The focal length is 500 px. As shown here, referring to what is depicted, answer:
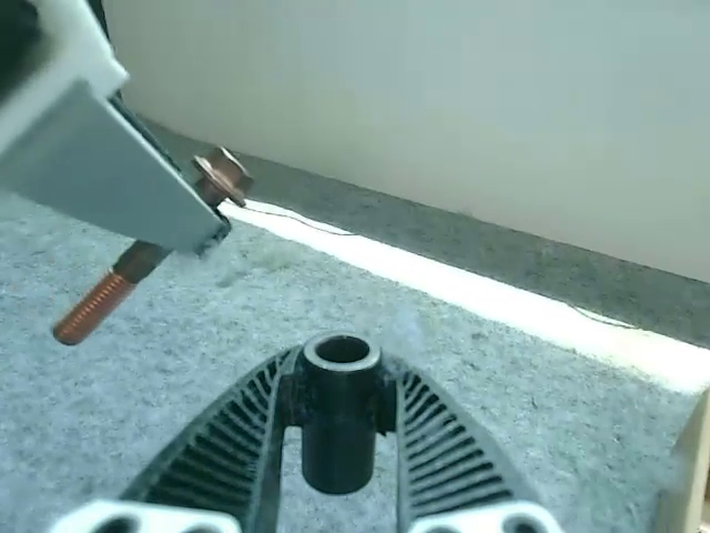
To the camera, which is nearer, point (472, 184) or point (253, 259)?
point (253, 259)

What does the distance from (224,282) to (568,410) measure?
10.02 inches

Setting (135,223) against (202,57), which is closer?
(135,223)

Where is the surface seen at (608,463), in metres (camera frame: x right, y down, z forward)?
(0.125, 0.102, 0.260)

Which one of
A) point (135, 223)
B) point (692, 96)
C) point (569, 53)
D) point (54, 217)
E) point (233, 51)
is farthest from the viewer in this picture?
point (233, 51)

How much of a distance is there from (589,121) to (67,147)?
1.366 ft

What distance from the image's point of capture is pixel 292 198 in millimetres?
523

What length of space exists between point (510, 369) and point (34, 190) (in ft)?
0.931

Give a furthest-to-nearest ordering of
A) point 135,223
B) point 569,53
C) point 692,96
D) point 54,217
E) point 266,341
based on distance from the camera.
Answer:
point 54,217 → point 569,53 → point 692,96 → point 266,341 → point 135,223

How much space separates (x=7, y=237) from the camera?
0.428 m

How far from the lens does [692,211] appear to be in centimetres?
40.5

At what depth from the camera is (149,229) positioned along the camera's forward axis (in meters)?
0.115

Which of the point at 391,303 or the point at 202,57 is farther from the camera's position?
the point at 202,57

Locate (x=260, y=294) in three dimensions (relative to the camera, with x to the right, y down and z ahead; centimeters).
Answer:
(-8.0, 2.0, 37.2)

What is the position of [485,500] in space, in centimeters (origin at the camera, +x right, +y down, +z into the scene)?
(1.9, 3.7, 8.0)

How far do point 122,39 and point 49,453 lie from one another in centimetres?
59.7

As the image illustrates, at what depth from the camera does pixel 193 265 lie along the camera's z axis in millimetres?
403

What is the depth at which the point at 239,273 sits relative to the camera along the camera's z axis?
396 millimetres

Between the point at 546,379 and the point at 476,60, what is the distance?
28.4cm

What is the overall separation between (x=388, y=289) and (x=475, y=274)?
3.04 inches

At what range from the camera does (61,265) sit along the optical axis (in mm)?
394

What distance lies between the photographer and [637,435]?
0.277 m

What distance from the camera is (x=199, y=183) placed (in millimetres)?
144
